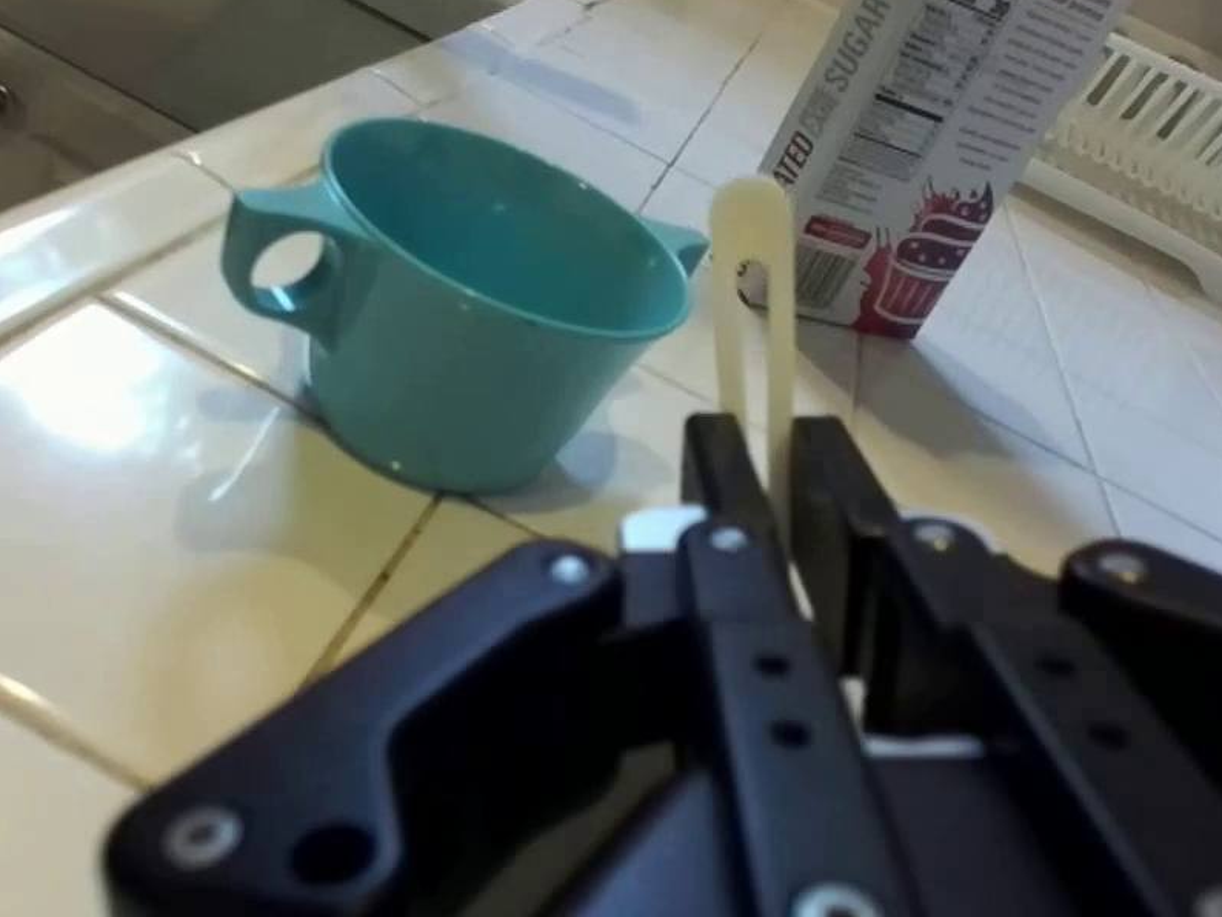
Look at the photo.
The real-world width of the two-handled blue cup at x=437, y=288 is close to 9.3cm.
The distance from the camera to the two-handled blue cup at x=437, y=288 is 23.6cm.
